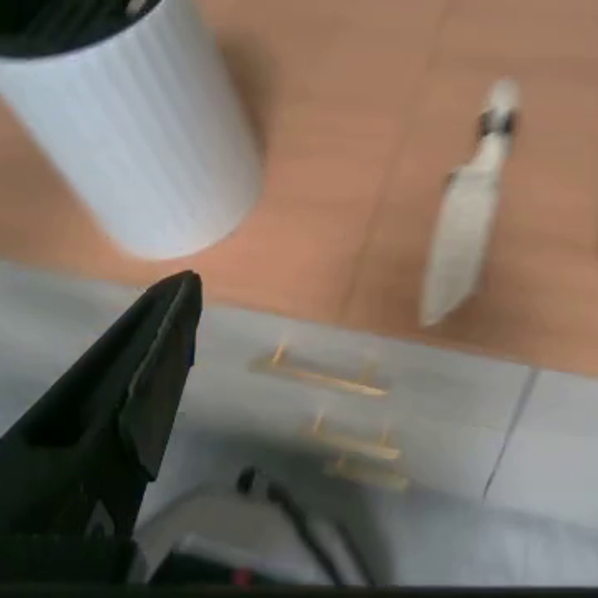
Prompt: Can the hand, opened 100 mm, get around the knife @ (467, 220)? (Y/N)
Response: Y

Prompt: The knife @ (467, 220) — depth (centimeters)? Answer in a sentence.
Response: The camera sees the knife @ (467, 220) at a depth of 46.1 cm.

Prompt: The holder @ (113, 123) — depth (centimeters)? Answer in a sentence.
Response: Relative to the camera, the holder @ (113, 123) sits at a depth of 34.3 cm.

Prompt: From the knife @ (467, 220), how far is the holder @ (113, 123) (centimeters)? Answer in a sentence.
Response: The straight-line distance between the knife @ (467, 220) and the holder @ (113, 123) is 27.5 cm.

